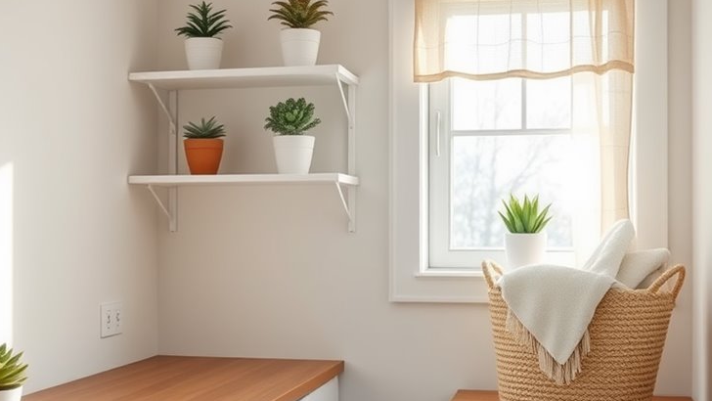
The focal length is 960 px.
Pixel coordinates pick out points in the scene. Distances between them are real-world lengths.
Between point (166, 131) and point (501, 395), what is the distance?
1.33 meters

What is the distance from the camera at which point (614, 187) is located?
2.58 m

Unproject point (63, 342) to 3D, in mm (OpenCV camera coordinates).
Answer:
(-746, 363, 2459)

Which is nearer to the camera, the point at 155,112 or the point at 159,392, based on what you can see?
the point at 159,392

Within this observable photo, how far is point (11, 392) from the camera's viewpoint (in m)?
1.77

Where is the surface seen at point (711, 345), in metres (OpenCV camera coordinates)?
(0.85, 0.35, 2.26)

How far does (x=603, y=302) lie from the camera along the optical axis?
86.1 inches

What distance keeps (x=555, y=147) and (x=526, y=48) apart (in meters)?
0.31

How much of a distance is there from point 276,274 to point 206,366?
346 mm

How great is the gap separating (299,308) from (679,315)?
1.09 m

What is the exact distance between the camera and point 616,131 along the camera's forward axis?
2.59 metres

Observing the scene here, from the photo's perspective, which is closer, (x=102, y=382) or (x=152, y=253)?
(x=102, y=382)

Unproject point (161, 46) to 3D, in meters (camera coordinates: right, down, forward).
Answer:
(-0.60, -0.48, 3.01)

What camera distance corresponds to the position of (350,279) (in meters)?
2.84

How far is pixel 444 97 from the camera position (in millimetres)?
2856

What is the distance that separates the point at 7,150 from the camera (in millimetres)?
2237

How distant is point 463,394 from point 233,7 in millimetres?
1343

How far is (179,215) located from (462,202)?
2.85ft

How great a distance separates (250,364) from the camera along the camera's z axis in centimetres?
277

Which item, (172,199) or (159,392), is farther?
(172,199)

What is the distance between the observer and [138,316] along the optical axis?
113 inches
